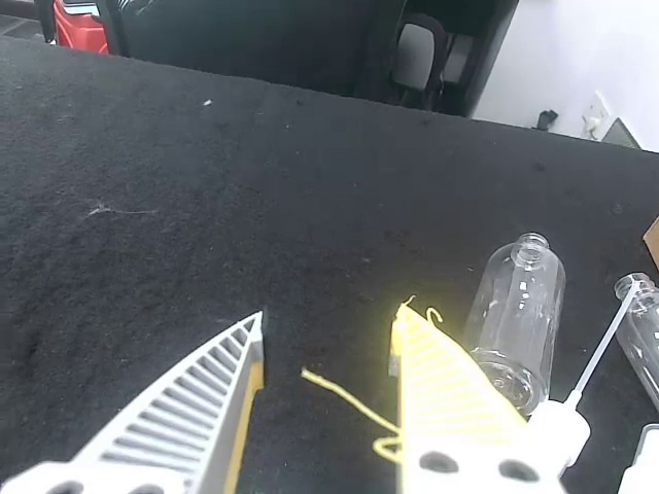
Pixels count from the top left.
please estimate depth for pixel (517, 364) ~19.6 cm
So how far away from us is pixel (553, 205) in this picture? ~34.9 cm
I'd like the distance from the camera to pixel (243, 38). ~66.7 cm
How much further from the lens than pixel (177, 347) is pixel (431, 228)? ~8.5 cm
